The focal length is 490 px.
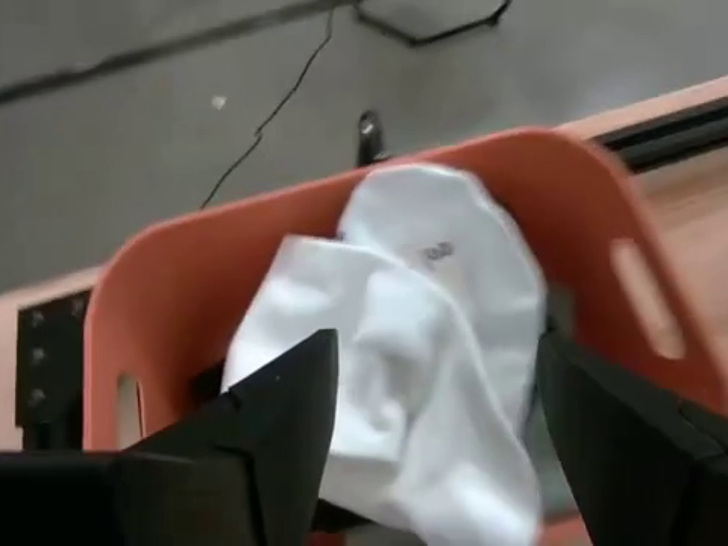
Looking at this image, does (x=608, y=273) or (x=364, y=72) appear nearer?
(x=608, y=273)

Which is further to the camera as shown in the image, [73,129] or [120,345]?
[73,129]

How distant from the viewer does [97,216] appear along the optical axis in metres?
1.277

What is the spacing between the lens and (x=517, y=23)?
1335mm

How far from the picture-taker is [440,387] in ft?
0.547

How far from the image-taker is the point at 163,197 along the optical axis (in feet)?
4.166

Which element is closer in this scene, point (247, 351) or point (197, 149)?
point (247, 351)

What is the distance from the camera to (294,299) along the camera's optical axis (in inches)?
7.20

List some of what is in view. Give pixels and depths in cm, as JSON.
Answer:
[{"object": "white cloth", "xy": [422, 334], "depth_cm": 16.9}, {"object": "orange bin", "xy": [179, 288], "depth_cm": 20.4}]

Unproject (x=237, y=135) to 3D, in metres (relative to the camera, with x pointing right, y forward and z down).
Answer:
(-0.332, 1.319, -0.362)

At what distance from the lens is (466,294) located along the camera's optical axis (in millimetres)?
176

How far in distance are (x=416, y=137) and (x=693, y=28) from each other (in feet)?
2.640

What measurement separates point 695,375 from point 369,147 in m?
0.172

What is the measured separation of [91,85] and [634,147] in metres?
1.607

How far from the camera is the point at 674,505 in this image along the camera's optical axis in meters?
0.058

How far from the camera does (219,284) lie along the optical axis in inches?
8.28

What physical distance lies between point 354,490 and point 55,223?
138.1 cm

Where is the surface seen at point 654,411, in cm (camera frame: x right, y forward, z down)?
(4.1, 6.6, 2.0)
